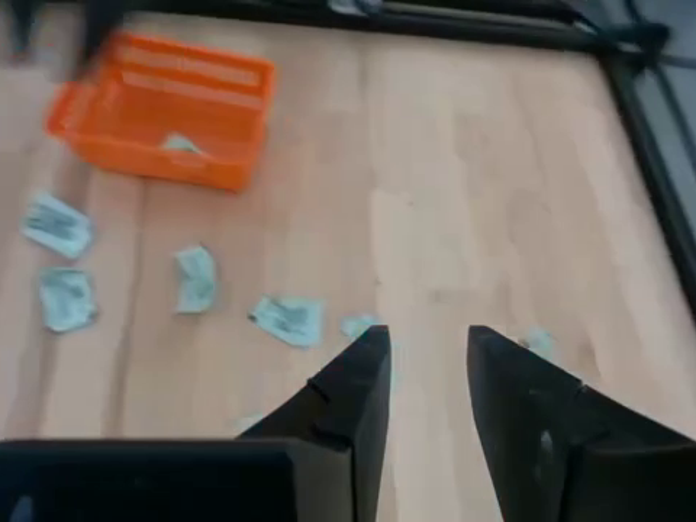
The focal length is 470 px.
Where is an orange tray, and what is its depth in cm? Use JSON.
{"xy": [164, 118], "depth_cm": 41.7}
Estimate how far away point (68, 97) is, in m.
0.354
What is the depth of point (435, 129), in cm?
47.8
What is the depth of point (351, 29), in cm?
51.4
